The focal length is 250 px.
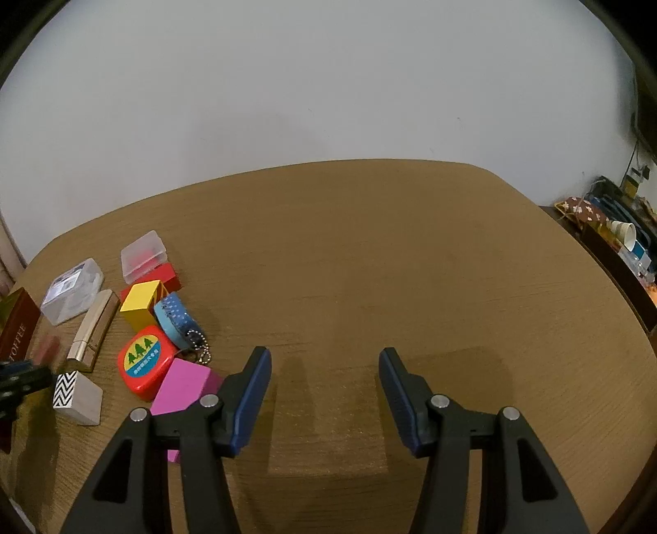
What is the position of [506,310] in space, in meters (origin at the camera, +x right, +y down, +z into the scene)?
(0.135, 0.019, 0.151)

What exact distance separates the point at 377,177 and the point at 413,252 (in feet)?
0.578

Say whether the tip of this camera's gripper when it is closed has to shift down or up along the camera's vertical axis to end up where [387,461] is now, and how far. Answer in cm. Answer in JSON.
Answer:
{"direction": "down", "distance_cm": 5.0}

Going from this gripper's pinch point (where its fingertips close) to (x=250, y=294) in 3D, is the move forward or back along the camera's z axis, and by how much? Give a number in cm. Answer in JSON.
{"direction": "forward", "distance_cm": 5.1}

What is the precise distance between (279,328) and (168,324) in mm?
72

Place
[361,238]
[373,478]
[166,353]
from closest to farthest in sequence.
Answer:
1. [373,478]
2. [166,353]
3. [361,238]

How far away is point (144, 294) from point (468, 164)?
1.809ft

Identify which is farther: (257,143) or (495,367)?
(257,143)

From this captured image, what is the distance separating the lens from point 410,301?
167mm

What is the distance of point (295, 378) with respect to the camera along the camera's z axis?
0.132 meters

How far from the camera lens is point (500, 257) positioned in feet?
0.633

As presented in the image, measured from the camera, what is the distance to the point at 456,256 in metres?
0.198

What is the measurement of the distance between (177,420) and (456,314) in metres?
0.169

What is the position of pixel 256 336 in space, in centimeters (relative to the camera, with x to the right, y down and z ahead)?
(-4.3, 3.3, 15.3)

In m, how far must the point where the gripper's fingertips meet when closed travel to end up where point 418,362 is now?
0.054

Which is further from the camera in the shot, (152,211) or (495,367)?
(152,211)

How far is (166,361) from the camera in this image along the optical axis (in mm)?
123

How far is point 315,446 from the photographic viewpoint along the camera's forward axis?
10.5 cm

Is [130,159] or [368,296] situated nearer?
[368,296]

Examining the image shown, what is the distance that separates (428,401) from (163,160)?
2.046 ft

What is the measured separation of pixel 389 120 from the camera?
387 millimetres

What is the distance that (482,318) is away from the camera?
15.0cm

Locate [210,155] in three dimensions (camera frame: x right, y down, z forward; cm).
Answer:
(-23.9, -26.9, 43.2)

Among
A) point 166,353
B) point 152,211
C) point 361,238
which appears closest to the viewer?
point 166,353

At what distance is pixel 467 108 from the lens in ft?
1.120

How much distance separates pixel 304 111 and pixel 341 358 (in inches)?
17.39

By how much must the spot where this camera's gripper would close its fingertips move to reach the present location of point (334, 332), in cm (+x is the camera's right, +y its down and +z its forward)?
(0.5, -0.7, 2.4)
